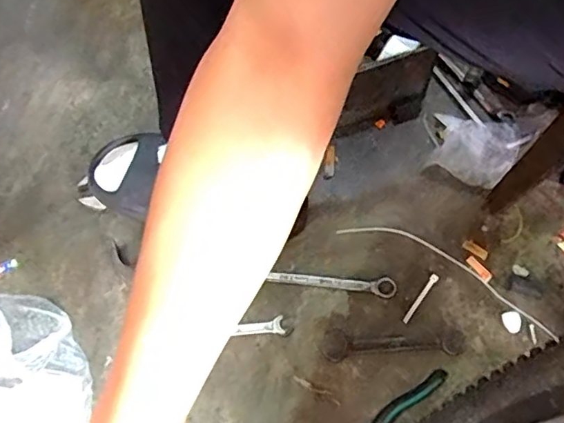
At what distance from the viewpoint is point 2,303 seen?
647 mm

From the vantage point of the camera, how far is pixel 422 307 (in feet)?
2.168

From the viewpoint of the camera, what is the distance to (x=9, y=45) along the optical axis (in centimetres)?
82.7

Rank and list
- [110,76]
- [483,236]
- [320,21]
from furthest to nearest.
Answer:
[110,76], [483,236], [320,21]

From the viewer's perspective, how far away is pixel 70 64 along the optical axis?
2.730 ft

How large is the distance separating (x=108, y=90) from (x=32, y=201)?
20.4cm

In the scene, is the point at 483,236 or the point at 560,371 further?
the point at 483,236

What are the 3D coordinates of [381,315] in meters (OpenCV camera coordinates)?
(0.119, 0.126, 0.653)

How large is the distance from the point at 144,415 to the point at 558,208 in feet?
2.059

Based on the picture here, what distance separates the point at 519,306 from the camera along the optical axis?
2.136 ft

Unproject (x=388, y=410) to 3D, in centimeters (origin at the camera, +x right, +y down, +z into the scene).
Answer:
(11.6, 21.8, 59.3)

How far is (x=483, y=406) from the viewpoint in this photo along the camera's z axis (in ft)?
1.492

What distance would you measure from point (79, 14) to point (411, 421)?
79.5cm

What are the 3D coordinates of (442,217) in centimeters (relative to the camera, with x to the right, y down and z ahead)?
(21.1, 0.8, 72.6)

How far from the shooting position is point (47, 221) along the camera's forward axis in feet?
2.334

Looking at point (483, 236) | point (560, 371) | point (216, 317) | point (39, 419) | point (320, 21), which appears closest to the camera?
point (320, 21)

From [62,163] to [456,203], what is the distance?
1.803 feet

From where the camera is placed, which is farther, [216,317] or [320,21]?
[216,317]

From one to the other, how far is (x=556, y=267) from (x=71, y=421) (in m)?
0.609

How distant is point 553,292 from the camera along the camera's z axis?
664 millimetres

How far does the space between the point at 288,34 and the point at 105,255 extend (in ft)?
1.623

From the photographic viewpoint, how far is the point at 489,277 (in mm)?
682
